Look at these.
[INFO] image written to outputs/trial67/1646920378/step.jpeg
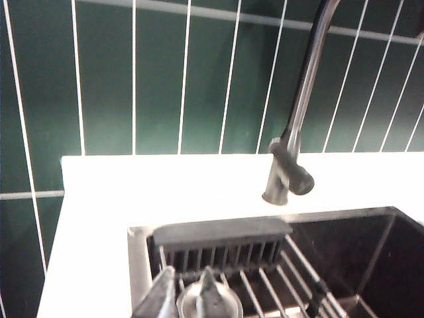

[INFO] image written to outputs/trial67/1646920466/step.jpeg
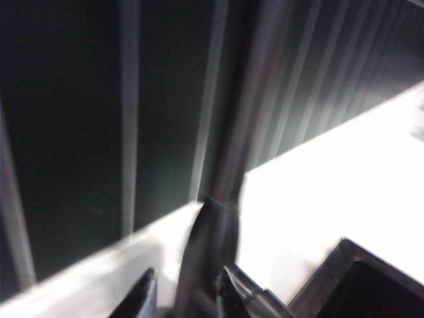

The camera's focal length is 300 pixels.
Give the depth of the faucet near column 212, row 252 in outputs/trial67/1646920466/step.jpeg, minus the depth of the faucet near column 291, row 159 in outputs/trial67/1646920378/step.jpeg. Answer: -0.258 meters
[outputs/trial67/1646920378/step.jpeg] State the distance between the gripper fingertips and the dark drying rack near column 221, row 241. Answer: 0.345 meters
